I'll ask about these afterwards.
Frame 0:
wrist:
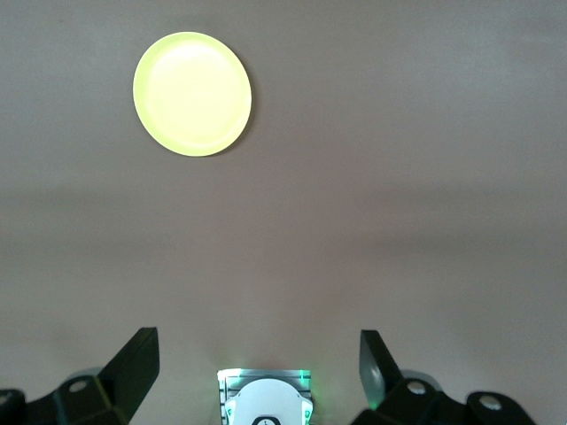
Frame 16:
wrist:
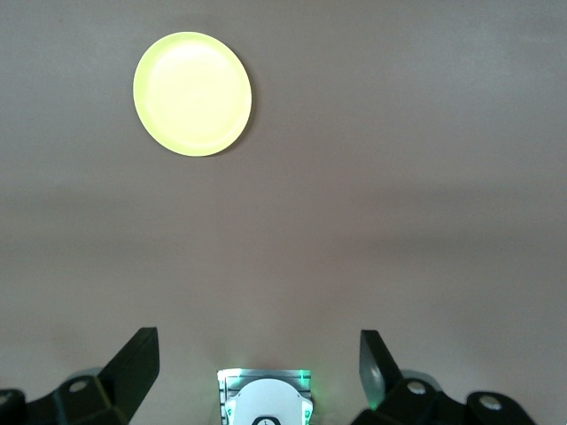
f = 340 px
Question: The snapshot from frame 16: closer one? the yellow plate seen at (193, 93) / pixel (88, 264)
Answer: the yellow plate seen at (193, 93)

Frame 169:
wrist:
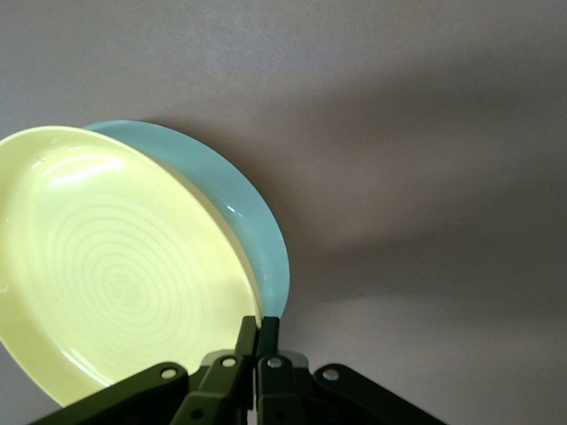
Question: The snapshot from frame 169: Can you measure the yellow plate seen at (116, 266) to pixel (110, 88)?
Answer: 97 mm

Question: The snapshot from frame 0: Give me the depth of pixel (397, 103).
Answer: 551 mm

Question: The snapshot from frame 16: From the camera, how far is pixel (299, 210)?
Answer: 607 mm

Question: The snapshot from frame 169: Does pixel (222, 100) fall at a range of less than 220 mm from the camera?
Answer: yes

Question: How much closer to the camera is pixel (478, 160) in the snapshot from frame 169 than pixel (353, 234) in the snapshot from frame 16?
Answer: 456 mm

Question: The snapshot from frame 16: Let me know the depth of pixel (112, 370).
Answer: 115 mm

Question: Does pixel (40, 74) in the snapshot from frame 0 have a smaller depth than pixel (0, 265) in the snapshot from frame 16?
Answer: yes

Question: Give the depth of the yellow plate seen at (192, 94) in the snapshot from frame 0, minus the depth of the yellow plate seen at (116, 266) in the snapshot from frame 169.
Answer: 356 mm

